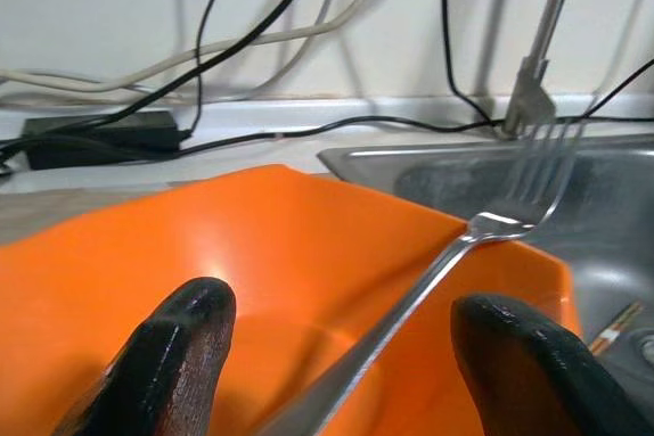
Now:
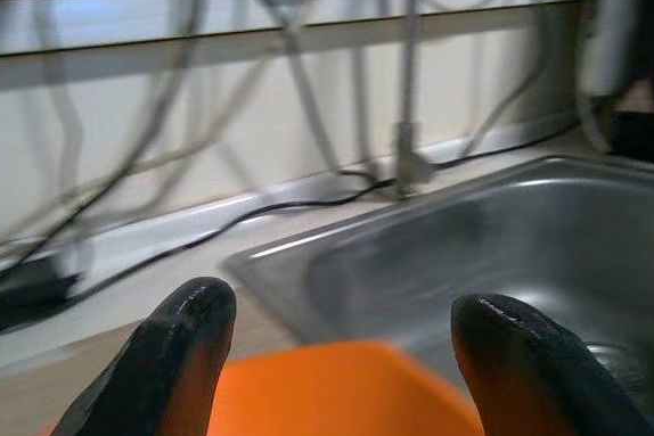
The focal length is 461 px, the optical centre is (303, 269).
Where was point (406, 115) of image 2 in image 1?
[540, 50]
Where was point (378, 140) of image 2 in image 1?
[500, 77]
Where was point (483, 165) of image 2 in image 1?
[605, 128]
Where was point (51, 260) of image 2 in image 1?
[168, 113]
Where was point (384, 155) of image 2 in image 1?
[503, 94]
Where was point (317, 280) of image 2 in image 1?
[406, 190]
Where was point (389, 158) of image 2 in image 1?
[507, 98]
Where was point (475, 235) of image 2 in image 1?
[576, 195]
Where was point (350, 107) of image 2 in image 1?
[480, 32]
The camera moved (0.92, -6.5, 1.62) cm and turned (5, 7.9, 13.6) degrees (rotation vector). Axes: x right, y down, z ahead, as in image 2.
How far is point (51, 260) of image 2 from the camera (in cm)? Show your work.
Match in image 1: (168, 113)
Lens distortion: small
Corrected for the turn = (168, 113) rotated by (-5, -7.9, -13.6) degrees = (70, 193)
Shift in y = 193 − 260 = -67 px
Pixels from centre = 193 − 269 = -76 px
Depth = (focal length × move down − pixels from centre × move ahead) / shift = (461 × (-6.5) − (-76) × 1.62) / (-67) = (-2996.5 − (-123.12)) / (-67) = -2873.38 / (-67) = 42.9 cm
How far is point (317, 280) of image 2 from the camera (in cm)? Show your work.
Match in image 1: (406, 190)
Lens distortion: small
Corrected for the turn = (406, 190) rotated by (-5, -7.9, -13.6) degrees = (325, 218)
Shift in y = 218 − 280 = -62 px
Pixels from centre = 218 − 269 = -51 px
Depth = (focal length × move down − pixels from centre × move ahead) / shift = (461 × (-6.5) − (-51) × 1.62) / (-62) = (-2996.5 − (-82.62)) / (-62) = -2913.88 / (-62) = 47.0 cm
